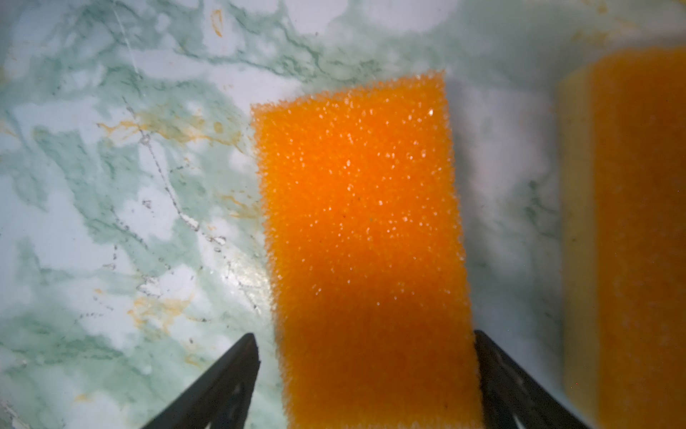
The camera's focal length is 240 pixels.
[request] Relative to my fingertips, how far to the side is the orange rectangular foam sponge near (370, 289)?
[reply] 5 mm right, more or less.
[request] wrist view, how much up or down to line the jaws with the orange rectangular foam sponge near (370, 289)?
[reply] Approximately 28 mm up.
